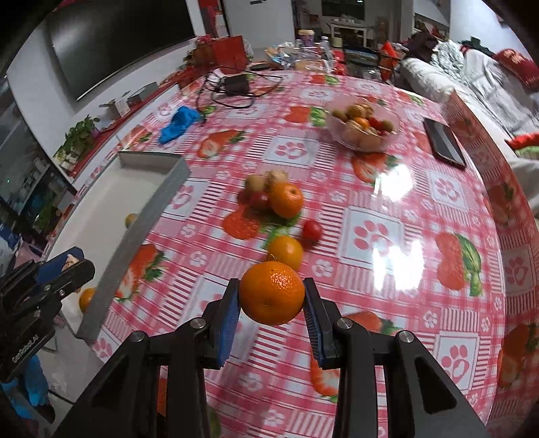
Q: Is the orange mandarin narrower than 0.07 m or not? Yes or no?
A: yes
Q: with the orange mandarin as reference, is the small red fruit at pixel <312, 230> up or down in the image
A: up
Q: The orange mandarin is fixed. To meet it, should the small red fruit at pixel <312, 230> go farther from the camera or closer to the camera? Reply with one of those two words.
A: closer
